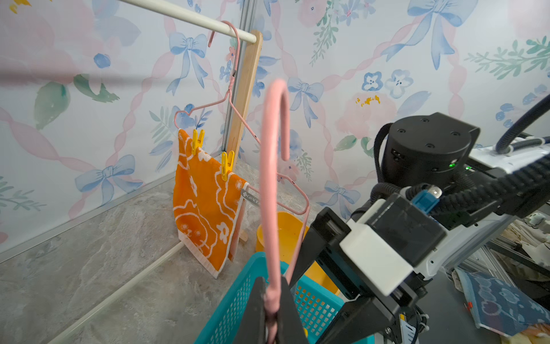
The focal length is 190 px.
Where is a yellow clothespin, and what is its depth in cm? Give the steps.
Position in the image: (228, 159)
Endpoints: (226, 180), (228, 155)
Span in pixels = sqrt((228 - 226)^2 + (180 - 155)^2) = 25 px
Actual span ≈ 4.7 cm
Distance from the camera = focal length * actual span / span in pixels = 190 * 4.7 / 25 = 35.7 cm
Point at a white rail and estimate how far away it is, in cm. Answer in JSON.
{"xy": [192, 17], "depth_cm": 23.7}
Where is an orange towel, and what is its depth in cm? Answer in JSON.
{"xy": [209, 207], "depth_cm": 43.6}
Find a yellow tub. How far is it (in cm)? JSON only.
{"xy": [289, 224], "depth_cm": 60.6}
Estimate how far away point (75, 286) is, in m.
0.362
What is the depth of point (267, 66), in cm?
75.0
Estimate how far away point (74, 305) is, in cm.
34.2
